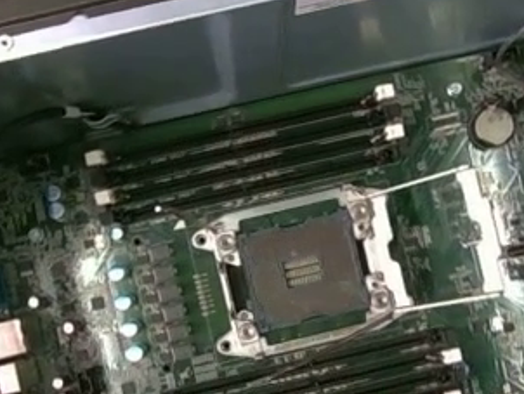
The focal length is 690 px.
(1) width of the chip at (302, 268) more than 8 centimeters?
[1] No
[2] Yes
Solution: 1
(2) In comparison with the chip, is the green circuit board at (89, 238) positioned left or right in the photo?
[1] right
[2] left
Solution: 2
